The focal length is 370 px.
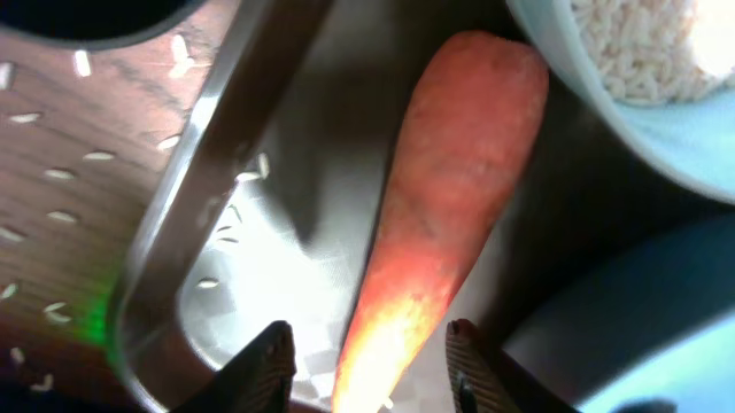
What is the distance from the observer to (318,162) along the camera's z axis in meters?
0.102

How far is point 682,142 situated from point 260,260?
10.9 cm

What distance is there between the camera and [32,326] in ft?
0.393

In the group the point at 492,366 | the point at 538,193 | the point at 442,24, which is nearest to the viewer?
the point at 492,366

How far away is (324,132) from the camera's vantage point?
0.324 ft

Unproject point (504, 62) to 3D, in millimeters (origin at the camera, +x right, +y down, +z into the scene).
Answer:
(27, -29, 74)

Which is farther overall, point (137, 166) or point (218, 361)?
point (218, 361)

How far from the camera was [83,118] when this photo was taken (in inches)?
3.66

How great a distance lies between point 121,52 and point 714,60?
0.139 metres

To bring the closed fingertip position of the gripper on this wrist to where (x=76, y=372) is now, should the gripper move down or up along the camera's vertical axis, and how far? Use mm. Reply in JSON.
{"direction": "down", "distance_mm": 24}

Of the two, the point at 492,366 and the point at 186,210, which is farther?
the point at 186,210

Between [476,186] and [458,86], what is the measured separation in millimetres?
21

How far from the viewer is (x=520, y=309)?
13.2 cm

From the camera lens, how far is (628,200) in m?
0.115

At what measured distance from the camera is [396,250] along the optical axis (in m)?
0.093

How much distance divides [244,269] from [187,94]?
5.3 cm

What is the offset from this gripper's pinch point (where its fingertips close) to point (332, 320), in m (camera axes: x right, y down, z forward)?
(-0.012, 0.005, 0.032)

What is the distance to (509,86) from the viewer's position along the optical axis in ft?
0.245

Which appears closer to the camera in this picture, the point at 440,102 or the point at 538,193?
the point at 440,102

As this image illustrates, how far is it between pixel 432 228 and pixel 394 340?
37mm

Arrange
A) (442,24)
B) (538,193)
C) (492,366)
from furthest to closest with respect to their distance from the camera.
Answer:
(538,193) > (442,24) > (492,366)

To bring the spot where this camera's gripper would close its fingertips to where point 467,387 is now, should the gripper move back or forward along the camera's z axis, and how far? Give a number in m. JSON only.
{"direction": "back", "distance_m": 0.018}

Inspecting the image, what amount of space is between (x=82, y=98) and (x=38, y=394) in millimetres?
112

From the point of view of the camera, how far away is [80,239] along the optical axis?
0.354ft

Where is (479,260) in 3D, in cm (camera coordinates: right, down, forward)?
(3.5, 1.8, 12.1)

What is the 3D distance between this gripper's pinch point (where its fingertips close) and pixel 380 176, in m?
0.044

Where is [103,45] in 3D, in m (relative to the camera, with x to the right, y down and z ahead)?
(-0.061, -0.037, 0.084)
